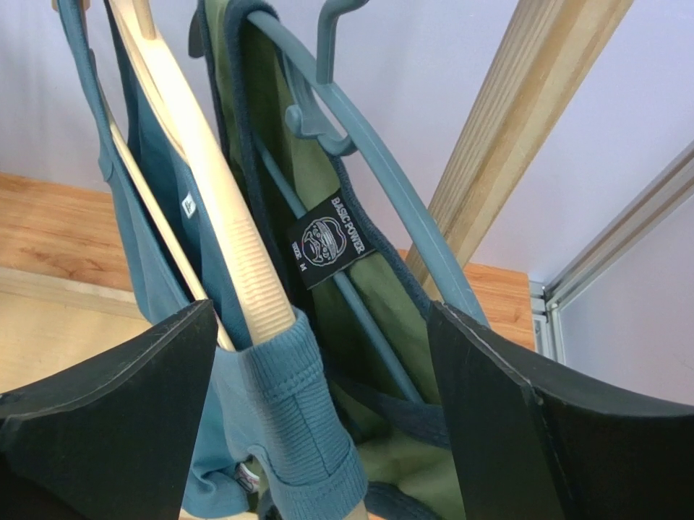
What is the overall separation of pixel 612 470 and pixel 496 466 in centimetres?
4.0

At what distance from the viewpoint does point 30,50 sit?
1.740ft

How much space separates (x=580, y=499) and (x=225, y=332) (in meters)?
0.115

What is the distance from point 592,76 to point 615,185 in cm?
17.1

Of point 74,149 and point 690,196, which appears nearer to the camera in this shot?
point 690,196

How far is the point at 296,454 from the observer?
0.147 meters

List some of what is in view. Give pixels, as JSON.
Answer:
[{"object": "olive garment", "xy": [393, 306]}, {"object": "wooden hanger", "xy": [231, 214]}]

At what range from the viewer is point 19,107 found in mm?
605

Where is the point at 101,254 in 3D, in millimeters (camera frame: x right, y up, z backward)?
(-363, 8, -669)

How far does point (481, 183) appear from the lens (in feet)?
0.647

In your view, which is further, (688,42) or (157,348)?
(688,42)

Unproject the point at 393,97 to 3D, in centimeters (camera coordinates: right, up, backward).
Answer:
(5.1, 18.2, -52.4)

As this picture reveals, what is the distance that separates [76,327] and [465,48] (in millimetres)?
579

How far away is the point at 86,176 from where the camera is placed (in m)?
0.706

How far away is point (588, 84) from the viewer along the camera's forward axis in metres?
0.481

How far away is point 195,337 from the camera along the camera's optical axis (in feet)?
0.408

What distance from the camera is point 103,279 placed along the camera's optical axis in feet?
2.123

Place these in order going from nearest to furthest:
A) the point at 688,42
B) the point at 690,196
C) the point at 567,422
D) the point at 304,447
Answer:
the point at 567,422
the point at 304,447
the point at 688,42
the point at 690,196
